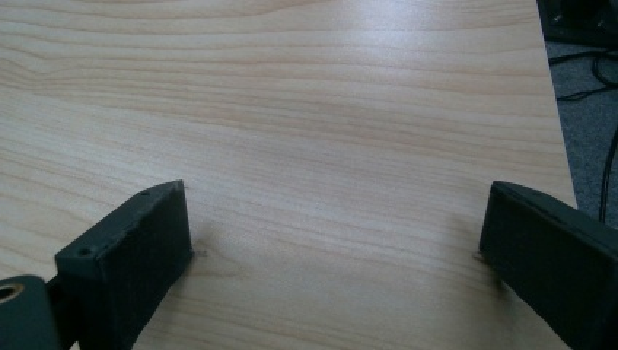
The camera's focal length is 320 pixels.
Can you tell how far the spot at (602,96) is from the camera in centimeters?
100.6 centimeters
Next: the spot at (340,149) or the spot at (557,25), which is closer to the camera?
the spot at (340,149)
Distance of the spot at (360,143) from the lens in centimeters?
11.7 centimeters
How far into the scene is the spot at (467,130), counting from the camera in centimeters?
12.0 centimeters
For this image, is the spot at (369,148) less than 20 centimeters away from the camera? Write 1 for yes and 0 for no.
1
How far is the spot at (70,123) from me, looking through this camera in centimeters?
12.1 centimeters
